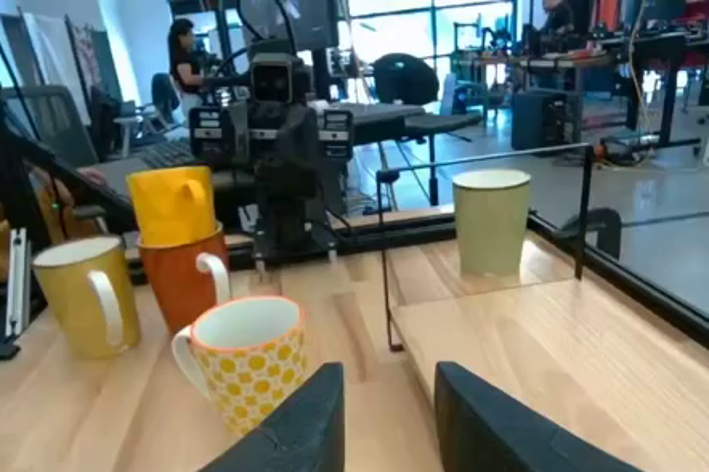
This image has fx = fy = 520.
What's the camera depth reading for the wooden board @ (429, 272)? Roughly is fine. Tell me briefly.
The depth of the wooden board @ (429, 272) is 70 centimeters.
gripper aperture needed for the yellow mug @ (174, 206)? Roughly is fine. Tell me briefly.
For the yellow mug @ (174, 206), the width is 8 centimeters.
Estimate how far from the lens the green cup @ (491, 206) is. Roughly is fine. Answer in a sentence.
The picture puts the green cup @ (491, 206) at a depth of 62 centimeters.
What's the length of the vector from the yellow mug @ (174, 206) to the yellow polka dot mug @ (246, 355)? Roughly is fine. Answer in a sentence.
The yellow mug @ (174, 206) and the yellow polka dot mug @ (246, 355) are 24 centimeters apart.
